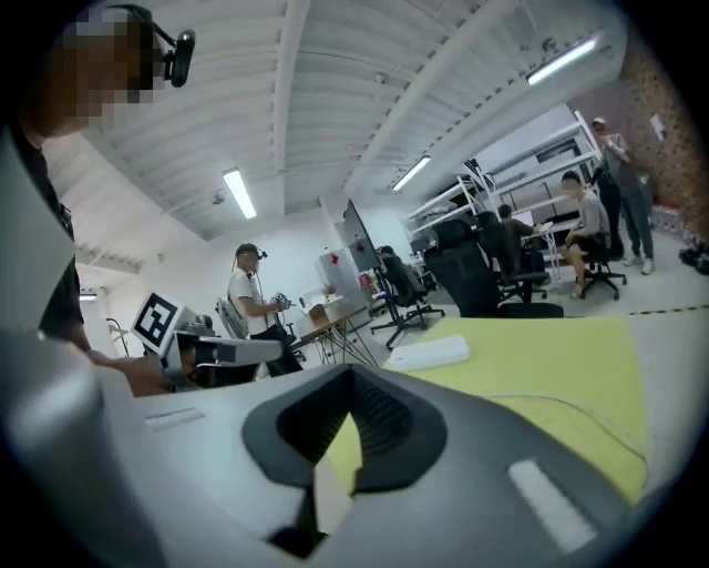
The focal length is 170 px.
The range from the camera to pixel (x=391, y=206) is 421.7 cm.
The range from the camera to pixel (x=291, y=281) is 320.0 cm.
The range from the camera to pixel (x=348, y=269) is 311.2 cm.
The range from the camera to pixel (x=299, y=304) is 321.6 cm.
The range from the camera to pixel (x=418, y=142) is 254.0 cm.
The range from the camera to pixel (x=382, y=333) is 247.0 cm.
